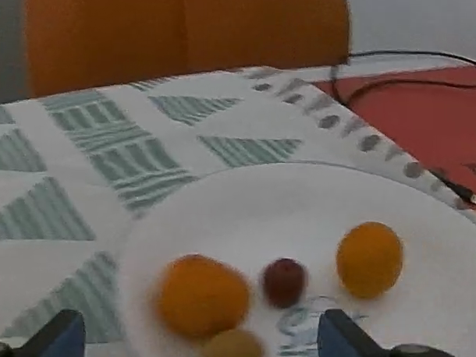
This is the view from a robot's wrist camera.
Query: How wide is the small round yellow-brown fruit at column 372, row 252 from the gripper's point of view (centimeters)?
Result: Looks like 3 cm.
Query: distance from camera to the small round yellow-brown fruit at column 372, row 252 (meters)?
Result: Roughly 0.28 m.
